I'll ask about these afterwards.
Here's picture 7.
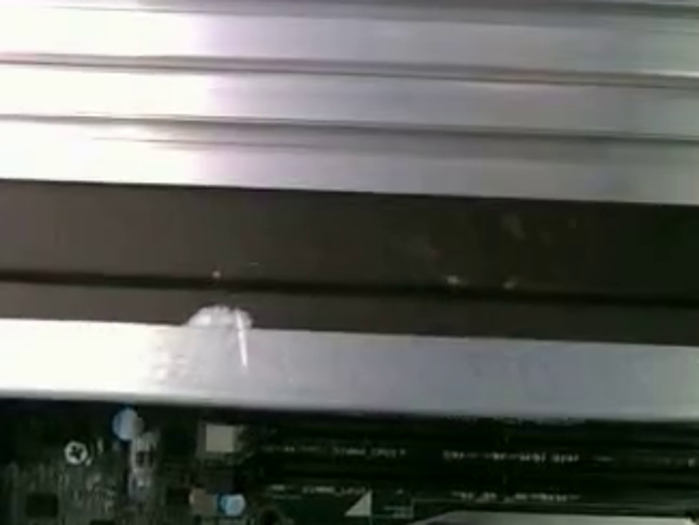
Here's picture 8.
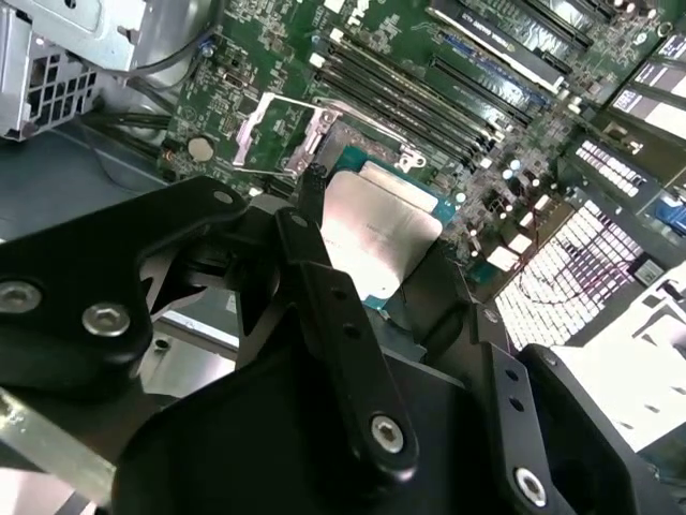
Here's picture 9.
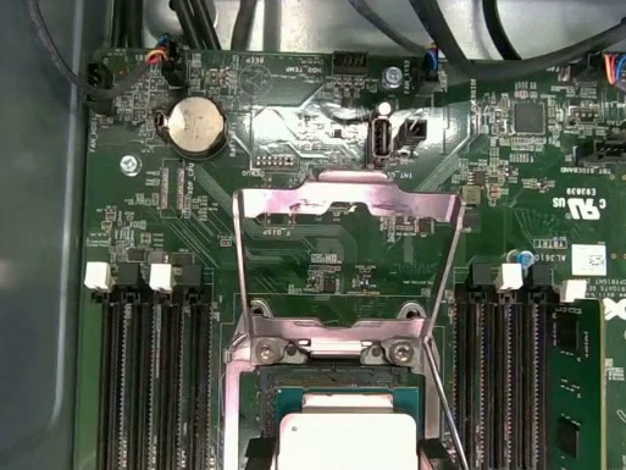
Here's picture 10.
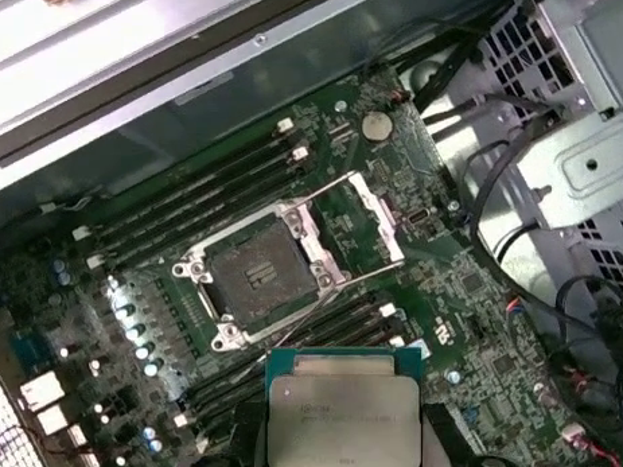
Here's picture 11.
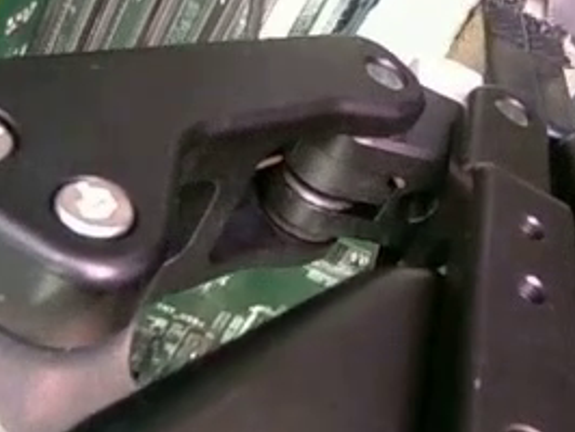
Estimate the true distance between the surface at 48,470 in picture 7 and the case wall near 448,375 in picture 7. The surface at 48,470 in picture 7 and the case wall near 448,375 in picture 7 sit about 7.2 inches from each other.
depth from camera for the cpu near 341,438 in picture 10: Relative to the camera, the cpu near 341,438 in picture 10 sits at a depth of 6.0 inches.
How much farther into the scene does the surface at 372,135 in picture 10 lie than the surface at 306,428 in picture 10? The depth of the surface at 372,135 in picture 10 minus the depth of the surface at 306,428 in picture 10 comes out to 7.9 inches.
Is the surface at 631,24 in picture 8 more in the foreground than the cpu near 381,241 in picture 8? No.
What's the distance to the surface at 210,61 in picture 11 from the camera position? Along the camera's viewing axis, the surface at 210,61 in picture 11 is 3.8 inches out.
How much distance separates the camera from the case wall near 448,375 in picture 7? The depth of the case wall near 448,375 in picture 7 is 2.8 inches.
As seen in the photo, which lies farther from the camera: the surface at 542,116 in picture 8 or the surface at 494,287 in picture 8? Checking the surface at 542,116 in picture 8 against the surface at 494,287 in picture 8, the farther from the camera turns out to be the surface at 494,287 in picture 8.
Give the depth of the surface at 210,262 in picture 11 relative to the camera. The camera is separated from the surface at 210,262 in picture 11 by 4.1 inches.
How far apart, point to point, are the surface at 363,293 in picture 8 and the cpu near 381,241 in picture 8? Going straight from the surface at 363,293 in picture 8 to the cpu near 381,241 in picture 8 covers 0.9 inches.
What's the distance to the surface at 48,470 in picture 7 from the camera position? From where the picture was taken, the surface at 48,470 in picture 7 is about 9.0 inches away.
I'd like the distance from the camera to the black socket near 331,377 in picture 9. The camera sees the black socket near 331,377 in picture 9 at a depth of 6.1 inches.
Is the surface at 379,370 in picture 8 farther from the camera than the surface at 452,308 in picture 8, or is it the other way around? Given the surface at 379,370 in picture 8 and the surface at 452,308 in picture 8, the farther one from the lens is the surface at 452,308 in picture 8.
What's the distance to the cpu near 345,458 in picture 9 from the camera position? In camera coordinates, the cpu near 345,458 in picture 9 has a depth of 5.7 inches.
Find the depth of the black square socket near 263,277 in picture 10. Measured from the camera, the black square socket near 263,277 in picture 10 is 14.0 inches away.
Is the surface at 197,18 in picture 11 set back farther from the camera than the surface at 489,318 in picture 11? Yes.
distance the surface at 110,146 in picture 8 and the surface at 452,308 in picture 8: A string stretched from the surface at 110,146 in picture 8 to the surface at 452,308 in picture 8 would measure 13.5 inches.
